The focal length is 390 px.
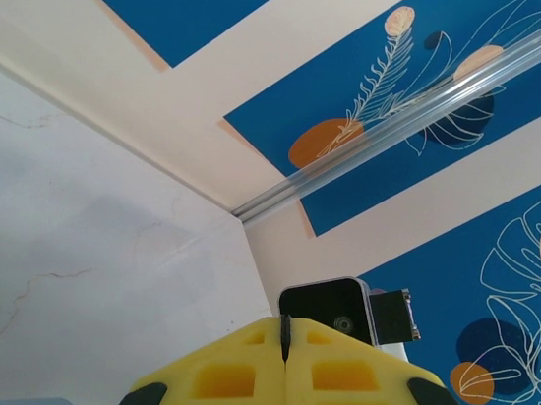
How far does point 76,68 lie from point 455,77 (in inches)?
26.22

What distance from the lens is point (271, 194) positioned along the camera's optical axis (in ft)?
2.80

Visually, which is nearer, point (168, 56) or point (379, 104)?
point (168, 56)

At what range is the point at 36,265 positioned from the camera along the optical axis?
0.34 metres

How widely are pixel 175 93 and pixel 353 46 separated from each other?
0.28m

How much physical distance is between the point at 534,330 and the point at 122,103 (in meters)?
0.70

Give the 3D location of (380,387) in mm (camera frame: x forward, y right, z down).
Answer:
(63, 18, 30)

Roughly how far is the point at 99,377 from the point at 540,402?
0.59 metres

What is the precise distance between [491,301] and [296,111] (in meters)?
0.45

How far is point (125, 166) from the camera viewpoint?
1.770ft

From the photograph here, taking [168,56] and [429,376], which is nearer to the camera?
[429,376]

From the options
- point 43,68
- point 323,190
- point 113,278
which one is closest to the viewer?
point 113,278

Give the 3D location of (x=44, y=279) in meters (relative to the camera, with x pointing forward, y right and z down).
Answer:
(0.338, -0.195, 0.067)

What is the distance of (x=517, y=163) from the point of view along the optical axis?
0.67 meters

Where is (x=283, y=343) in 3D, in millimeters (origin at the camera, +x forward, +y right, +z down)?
(77, 3, 28)

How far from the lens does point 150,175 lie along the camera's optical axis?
590mm

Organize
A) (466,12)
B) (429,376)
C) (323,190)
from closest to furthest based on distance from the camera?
(429,376), (466,12), (323,190)

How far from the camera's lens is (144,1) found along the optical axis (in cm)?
44.0

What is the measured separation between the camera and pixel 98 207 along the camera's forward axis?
448 mm

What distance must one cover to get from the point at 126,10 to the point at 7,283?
318 millimetres

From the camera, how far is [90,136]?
0.50 meters

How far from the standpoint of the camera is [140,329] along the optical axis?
40.9 centimetres

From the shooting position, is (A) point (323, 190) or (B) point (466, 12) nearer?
(B) point (466, 12)
